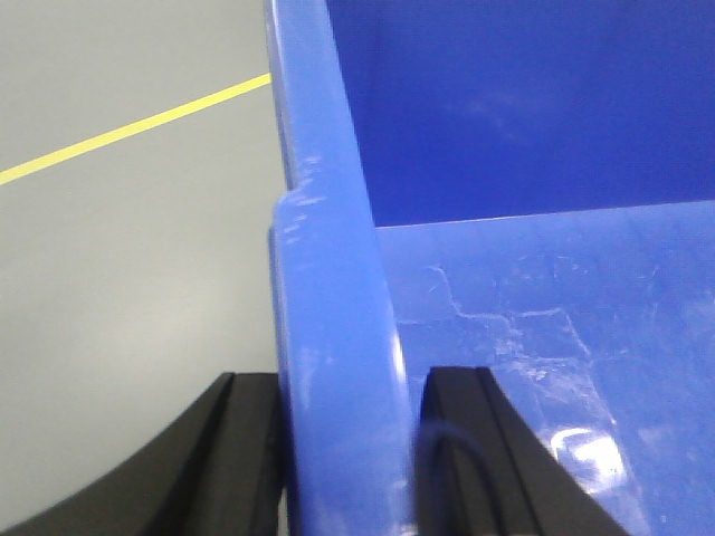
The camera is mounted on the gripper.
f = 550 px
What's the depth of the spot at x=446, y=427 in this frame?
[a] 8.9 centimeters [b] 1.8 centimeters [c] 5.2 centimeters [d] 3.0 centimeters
[a]
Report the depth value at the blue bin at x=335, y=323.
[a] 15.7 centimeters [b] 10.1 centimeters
[b]
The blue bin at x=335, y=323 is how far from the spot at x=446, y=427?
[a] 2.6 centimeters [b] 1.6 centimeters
[a]
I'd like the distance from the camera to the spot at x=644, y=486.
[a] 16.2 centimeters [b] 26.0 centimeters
[b]
